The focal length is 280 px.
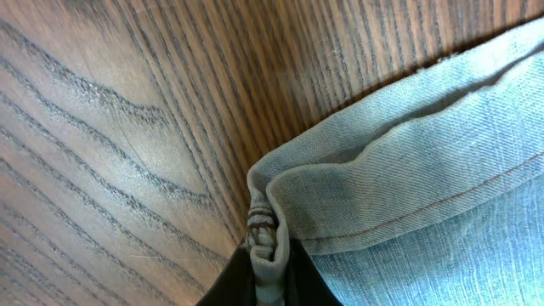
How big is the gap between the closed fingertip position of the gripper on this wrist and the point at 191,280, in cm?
3.2

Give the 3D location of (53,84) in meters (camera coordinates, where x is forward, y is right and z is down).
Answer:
(0.075, -0.061, -0.019)

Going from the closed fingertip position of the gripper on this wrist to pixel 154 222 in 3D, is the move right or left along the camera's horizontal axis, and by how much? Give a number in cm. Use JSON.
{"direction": "left", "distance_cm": 3.9}

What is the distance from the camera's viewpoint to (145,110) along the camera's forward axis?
0.260 feet

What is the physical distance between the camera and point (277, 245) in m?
0.078

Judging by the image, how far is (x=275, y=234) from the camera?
8.1cm

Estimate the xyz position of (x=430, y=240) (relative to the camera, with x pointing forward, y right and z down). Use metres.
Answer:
(0.093, 0.053, 0.030)

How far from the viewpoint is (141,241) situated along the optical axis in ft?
0.310

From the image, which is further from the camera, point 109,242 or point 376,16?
point 109,242

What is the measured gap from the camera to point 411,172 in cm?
8.4

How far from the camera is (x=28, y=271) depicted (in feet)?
0.317

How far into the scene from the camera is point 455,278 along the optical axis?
0.100 meters

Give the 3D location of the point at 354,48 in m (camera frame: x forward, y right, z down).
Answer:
(0.076, 0.022, -0.029)

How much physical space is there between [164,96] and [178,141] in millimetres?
14

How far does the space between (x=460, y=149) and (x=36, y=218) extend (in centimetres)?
13.6

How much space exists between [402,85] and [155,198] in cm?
8.3

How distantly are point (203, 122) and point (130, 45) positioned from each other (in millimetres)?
28

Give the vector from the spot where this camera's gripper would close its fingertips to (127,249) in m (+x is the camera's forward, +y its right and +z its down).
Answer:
(0.000, -0.050, 0.000)

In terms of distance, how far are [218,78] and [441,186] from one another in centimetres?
7.5

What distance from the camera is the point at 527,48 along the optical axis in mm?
75

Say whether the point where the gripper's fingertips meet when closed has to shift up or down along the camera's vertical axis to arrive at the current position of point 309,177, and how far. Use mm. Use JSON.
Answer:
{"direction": "up", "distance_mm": 27}

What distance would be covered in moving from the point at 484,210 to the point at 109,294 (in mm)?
135

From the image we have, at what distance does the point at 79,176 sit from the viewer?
85 millimetres

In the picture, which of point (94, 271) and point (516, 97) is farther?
point (94, 271)
